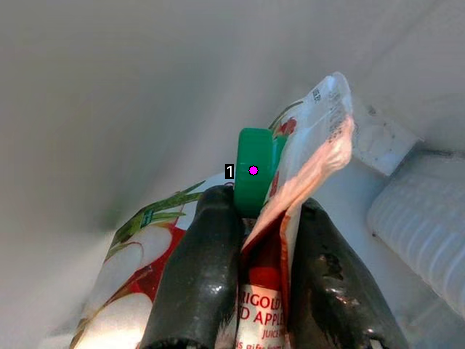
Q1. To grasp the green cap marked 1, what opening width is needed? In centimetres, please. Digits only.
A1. 1

